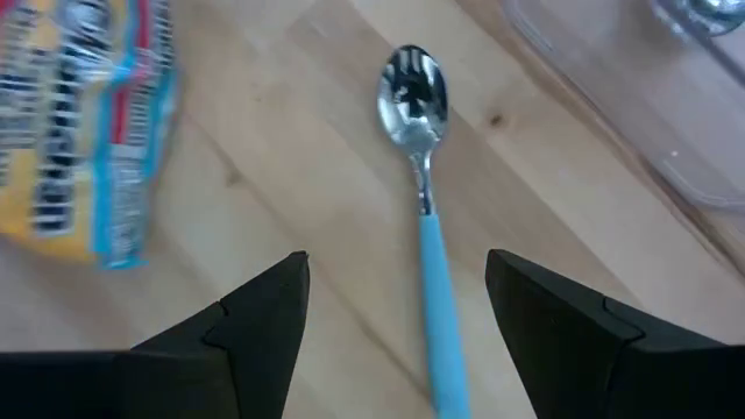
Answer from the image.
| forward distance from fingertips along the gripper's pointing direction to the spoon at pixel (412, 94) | 6.7 centimetres. |
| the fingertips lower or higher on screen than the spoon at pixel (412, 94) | Lower. |
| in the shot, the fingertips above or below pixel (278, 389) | Above. |
